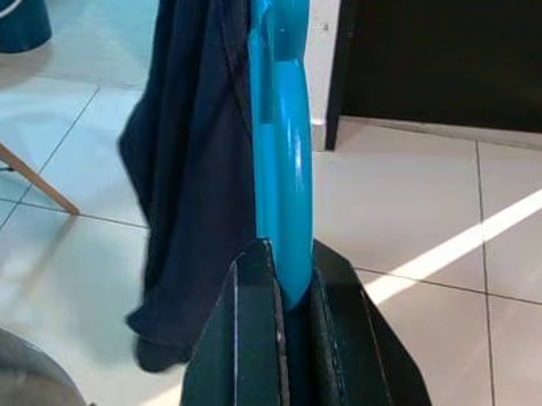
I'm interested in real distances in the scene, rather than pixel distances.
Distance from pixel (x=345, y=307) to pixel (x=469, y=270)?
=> 1.110 m.
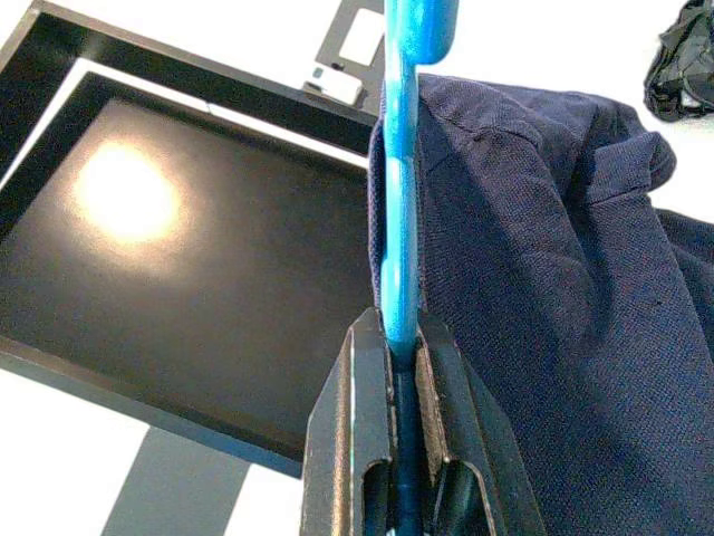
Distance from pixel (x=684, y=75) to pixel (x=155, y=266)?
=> 1.159 m.
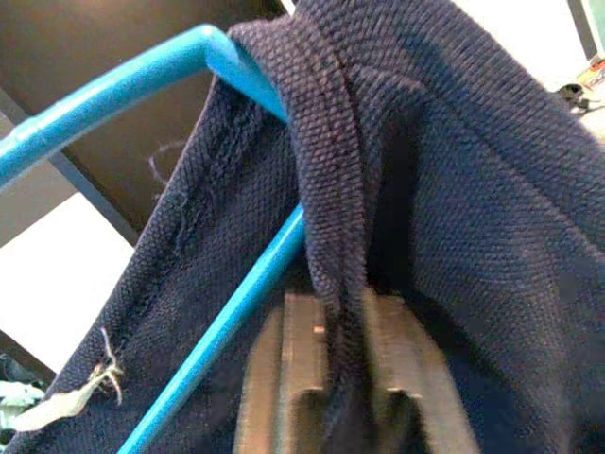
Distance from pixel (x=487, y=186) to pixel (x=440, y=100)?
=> 0.020 m.
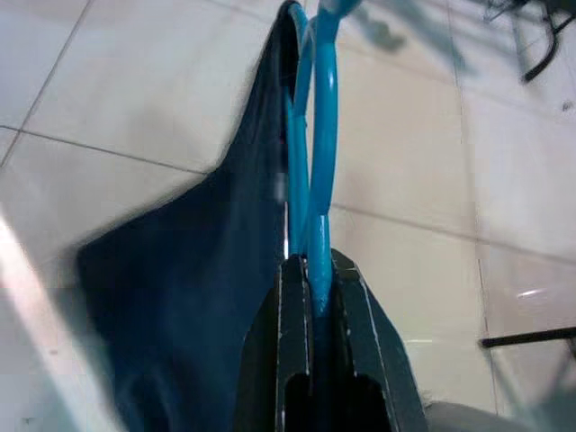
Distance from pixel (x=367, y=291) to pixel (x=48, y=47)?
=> 1.004 m.
